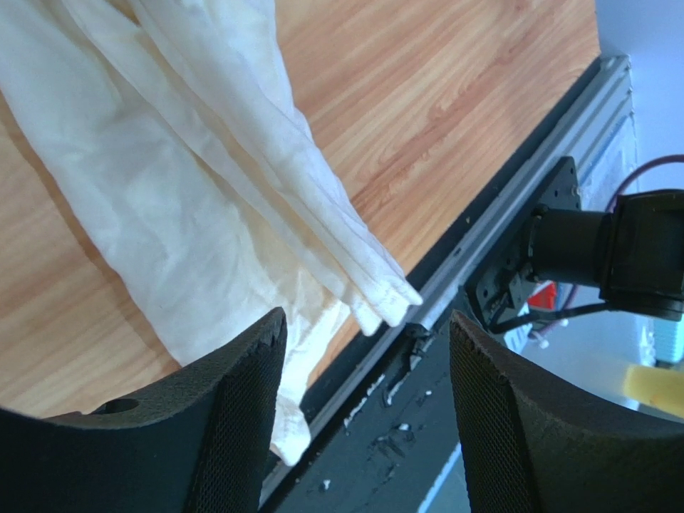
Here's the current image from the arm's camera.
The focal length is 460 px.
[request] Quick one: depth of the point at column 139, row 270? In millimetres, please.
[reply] I'd estimate 186 millimetres.
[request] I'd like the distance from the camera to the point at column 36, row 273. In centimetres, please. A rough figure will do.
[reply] 16 centimetres, roughly.
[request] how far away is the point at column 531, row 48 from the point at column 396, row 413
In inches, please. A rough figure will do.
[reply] That's roughly 12 inches.
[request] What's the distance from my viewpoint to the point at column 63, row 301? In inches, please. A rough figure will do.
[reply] I'd estimate 7 inches.
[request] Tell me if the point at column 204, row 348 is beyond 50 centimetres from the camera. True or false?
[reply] false
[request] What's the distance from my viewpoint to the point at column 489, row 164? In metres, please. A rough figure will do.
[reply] Estimated at 0.35 metres.
